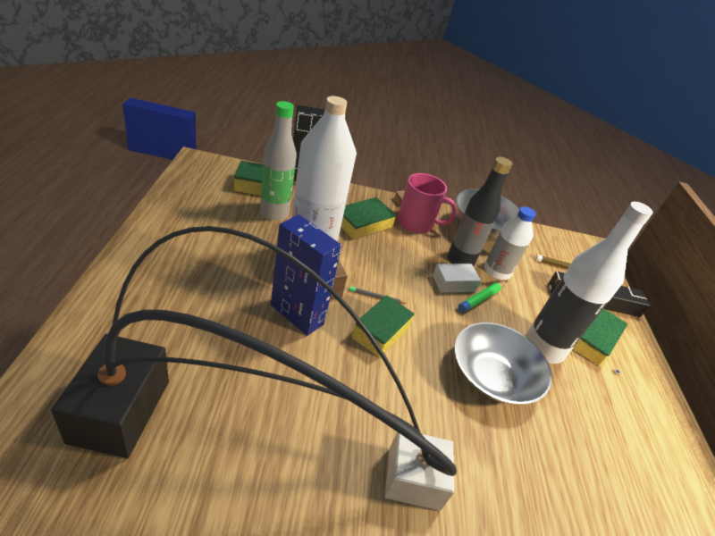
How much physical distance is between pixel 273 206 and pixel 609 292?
24.05 inches

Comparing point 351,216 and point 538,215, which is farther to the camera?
point 538,215

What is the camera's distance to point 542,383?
2.491 feet

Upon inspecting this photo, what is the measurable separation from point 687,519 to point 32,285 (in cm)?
179.7

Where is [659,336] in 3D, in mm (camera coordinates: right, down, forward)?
(648, 147, 1044)

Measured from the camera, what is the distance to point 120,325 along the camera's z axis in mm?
499

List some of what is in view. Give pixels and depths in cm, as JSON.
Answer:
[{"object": "bottle", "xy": [479, 216], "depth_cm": 90.3}, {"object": "box", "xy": [297, 284], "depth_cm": 73.4}, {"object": "marker", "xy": [481, 297], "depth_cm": 90.4}]

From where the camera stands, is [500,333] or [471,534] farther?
[500,333]

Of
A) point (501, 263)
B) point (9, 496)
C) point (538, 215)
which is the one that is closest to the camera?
point (9, 496)

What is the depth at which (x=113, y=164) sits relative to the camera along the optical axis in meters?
2.168

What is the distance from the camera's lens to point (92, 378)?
0.565m

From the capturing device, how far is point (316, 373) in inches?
17.74

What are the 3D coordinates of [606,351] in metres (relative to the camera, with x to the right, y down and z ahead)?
(0.427, 0.143, 0.833)

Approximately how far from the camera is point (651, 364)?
2.897 feet

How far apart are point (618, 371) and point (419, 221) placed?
18.21 inches

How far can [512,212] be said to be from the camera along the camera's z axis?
1.096 m

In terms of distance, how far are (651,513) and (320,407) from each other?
47.4 cm

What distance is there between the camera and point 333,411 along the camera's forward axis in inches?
26.96
